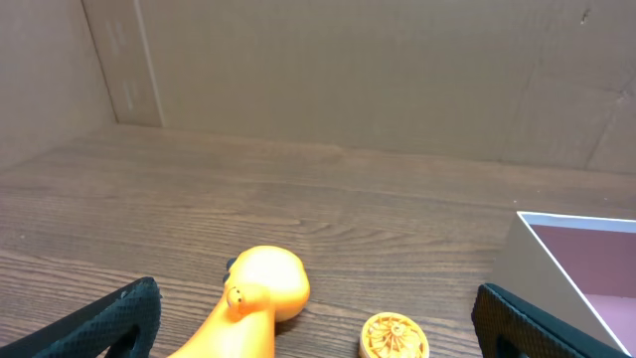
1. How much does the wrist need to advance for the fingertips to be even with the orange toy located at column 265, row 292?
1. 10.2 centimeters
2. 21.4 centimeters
1.
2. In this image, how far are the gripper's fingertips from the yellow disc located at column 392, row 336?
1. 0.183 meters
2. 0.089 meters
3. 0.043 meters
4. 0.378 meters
1.
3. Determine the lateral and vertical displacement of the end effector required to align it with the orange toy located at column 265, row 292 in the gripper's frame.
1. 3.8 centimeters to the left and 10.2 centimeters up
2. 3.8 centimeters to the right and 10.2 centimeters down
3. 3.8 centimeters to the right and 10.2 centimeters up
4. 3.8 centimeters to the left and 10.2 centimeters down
4.
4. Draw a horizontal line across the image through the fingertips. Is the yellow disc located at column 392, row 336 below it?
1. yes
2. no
1.
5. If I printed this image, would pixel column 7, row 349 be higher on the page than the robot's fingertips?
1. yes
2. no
2.
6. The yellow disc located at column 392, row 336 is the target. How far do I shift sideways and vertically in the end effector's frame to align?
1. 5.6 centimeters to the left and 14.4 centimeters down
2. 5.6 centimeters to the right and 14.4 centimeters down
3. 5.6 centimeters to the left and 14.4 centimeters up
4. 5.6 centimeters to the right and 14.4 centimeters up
2.
